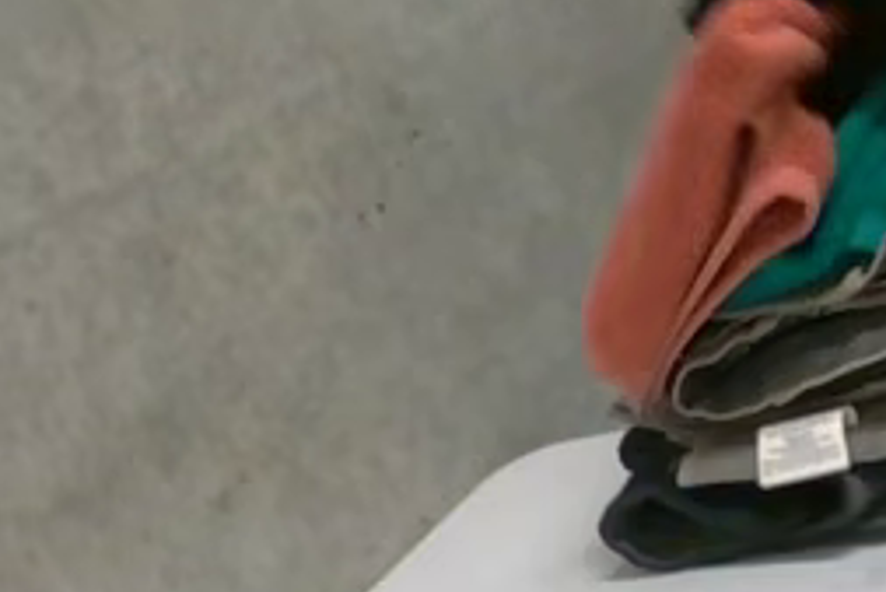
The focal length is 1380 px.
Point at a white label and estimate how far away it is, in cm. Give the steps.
Location: (803, 450)
Edges: (759, 459), (844, 439)
Apparent size = √((844 − 759)² + (459 − 439)²) = 87 px
Physical size ≈ 4.1 cm
Depth = focal length × physical size / apparent size = 1380 × 4.1 / 87 = 65.0 cm
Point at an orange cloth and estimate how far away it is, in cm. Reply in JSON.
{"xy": [733, 176], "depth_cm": 61.1}
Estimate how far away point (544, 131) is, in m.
1.167
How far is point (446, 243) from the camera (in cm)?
103.1
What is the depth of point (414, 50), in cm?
106.2
